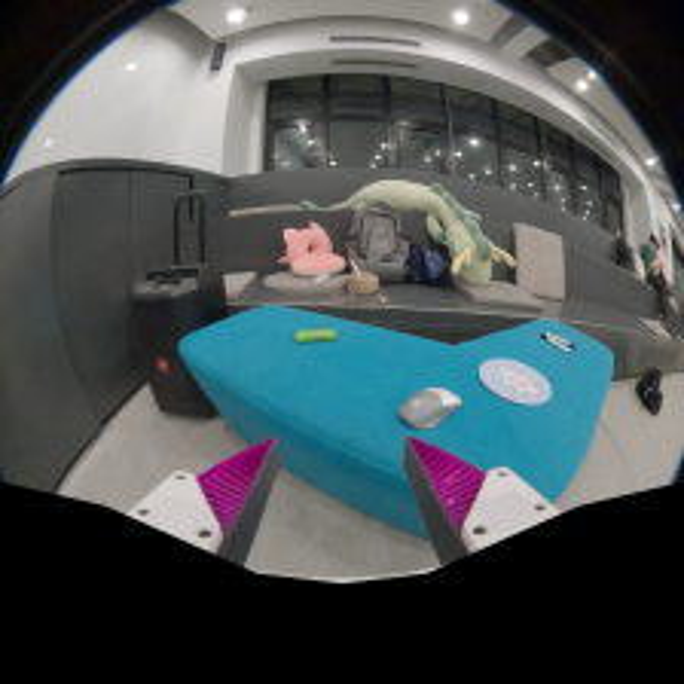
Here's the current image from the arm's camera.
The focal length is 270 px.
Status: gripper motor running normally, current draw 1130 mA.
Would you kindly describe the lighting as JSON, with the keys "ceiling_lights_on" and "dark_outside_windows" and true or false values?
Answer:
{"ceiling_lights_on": true, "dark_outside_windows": true}
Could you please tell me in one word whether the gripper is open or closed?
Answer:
Open
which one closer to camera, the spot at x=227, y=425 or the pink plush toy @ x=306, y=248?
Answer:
The spot at x=227, y=425
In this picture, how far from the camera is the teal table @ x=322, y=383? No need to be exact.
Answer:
22 inches
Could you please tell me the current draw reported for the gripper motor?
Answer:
1130 mA
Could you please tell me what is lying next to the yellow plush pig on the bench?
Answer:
The pig-like plush is pink; a grey backpack is beside it.
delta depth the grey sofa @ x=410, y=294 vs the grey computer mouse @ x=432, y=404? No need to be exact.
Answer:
32 inches
